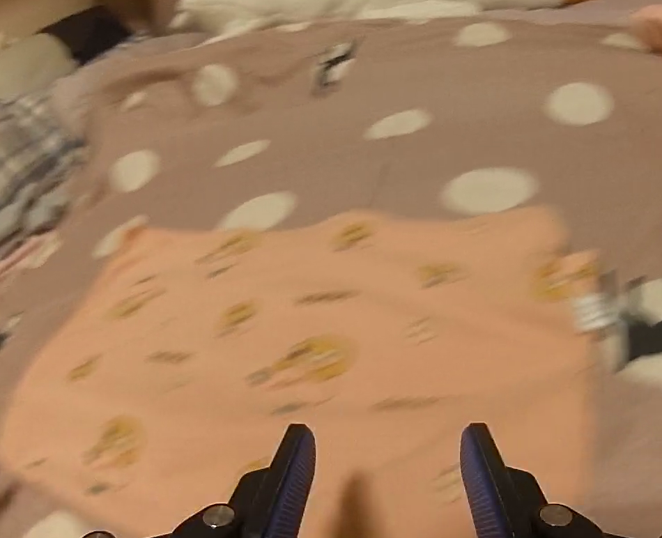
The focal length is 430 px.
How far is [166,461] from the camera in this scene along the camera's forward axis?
187mm

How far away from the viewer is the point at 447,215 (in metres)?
0.294

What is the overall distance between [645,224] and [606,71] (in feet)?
0.907

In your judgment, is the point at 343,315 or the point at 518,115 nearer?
the point at 343,315

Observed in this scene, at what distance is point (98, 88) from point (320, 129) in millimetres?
513

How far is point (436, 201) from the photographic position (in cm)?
31.3

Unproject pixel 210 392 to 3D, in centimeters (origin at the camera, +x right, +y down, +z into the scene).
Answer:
(-6.5, 6.3, 21.6)

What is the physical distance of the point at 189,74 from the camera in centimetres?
61.5

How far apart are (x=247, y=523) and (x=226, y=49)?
0.700m

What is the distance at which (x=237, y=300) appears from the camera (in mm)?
269

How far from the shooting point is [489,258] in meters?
0.219

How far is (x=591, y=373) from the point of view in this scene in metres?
0.156

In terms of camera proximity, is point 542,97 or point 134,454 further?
point 542,97

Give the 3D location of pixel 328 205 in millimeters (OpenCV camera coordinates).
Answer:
(-3, -53, 358)

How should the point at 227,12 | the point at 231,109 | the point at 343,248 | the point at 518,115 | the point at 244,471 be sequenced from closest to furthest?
the point at 244,471 < the point at 343,248 < the point at 518,115 < the point at 231,109 < the point at 227,12

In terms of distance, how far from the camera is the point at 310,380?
202 millimetres

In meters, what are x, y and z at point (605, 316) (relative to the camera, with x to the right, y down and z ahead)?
(0.133, 0.020, 0.178)

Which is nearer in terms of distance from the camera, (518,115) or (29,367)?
(29,367)

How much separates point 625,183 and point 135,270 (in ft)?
1.298

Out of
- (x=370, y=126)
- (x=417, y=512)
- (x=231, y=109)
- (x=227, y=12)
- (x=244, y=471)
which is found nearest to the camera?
(x=417, y=512)

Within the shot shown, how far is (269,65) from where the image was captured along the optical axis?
23.78 inches

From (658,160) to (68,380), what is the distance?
49.0 cm

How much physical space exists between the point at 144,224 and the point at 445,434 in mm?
416
